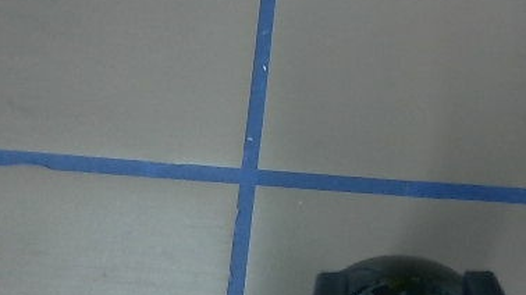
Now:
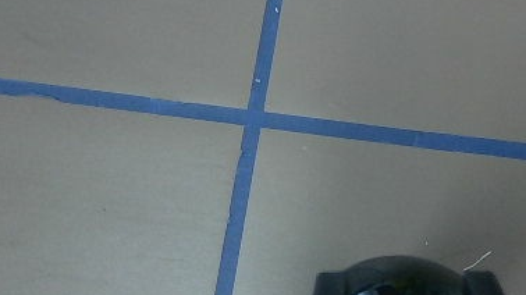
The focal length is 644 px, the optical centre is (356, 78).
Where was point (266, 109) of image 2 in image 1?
[260, 166]
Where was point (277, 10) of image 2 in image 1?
[265, 68]
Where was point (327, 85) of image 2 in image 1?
[318, 140]
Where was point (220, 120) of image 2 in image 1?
[215, 180]
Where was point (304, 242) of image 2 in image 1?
out of view
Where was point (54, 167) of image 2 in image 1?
[50, 236]
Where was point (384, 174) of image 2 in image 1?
[378, 224]
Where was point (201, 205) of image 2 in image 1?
[201, 265]
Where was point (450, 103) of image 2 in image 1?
[436, 152]
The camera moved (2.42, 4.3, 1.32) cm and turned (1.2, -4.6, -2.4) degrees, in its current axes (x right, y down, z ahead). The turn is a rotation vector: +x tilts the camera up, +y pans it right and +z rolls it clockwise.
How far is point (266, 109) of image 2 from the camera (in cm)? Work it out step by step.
In image 1: (260, 166)
Lens distortion: small
With the camera's turn undone = (260, 166) rotated by (-1.2, 4.6, 2.4) degrees = (308, 176)
Parallax in y = 176 − 109 = 67 px
Pixels from centre = 176 − 78 = 98 px
Depth = (focal length × move down − pixels from centre × move ahead) / parallax = (644 × 4.3 − 98 × 1.32) / 67 = (2769.2 − 129.36) / 67 = 2639.84 / 67 = 39.4 cm
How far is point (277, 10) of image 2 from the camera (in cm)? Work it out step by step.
In image 1: (265, 68)
Lens distortion: small
With the camera's turn undone = (265, 68) rotated by (-1.2, 4.6, 2.4) degrees = (317, 79)
Parallax in y = 79 − 10 = 69 px
Pixels from centre = 79 − 78 = 1 px
Depth = (focal length × move down − pixels from centre × move ahead) / parallax = (644 × 4.3 − 1 × 1.32) / 69 = (2769.2 − 1.32) / 69 = 2767.88 / 69 = 40.1 cm
